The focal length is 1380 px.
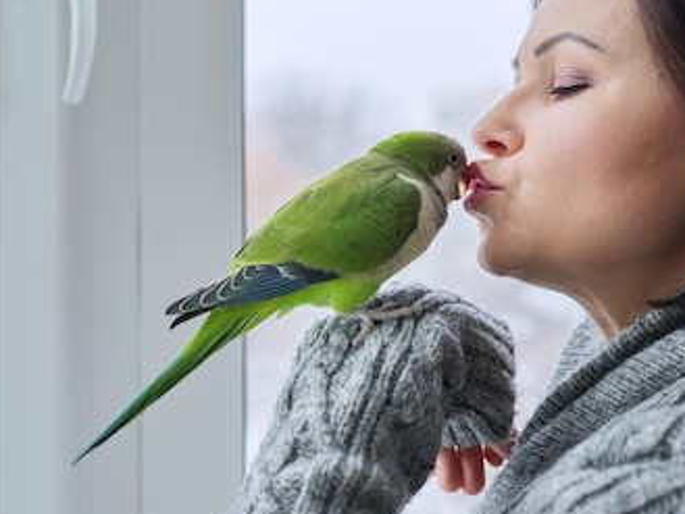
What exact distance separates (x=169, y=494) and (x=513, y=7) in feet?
1.76

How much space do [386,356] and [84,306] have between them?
1.11 ft

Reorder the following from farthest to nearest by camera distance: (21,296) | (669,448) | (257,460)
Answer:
1. (21,296)
2. (257,460)
3. (669,448)

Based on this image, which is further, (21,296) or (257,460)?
(21,296)

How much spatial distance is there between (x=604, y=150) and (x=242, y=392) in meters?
0.45

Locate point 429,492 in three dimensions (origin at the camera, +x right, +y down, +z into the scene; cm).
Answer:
(8, 22, 130)

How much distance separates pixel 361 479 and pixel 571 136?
0.79ft

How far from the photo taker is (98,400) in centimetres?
111

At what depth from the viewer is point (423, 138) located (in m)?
0.92

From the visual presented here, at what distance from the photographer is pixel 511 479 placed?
0.88m

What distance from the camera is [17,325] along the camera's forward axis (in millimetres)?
1074

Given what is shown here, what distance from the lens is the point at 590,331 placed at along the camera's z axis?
105cm

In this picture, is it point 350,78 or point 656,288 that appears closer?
point 656,288

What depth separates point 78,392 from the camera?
1.10 m

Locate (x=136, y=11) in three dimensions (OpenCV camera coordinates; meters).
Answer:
(-0.16, -0.20, 1.11)

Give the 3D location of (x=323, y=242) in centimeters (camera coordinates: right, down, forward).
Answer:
(-1, -1, 85)

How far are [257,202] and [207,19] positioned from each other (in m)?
0.16

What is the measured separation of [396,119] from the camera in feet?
4.04

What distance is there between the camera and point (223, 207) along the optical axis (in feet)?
3.73

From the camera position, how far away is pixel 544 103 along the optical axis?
2.84 feet

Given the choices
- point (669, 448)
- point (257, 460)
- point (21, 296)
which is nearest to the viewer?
point (669, 448)

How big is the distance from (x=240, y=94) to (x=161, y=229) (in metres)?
0.13

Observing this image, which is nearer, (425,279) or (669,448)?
(669,448)
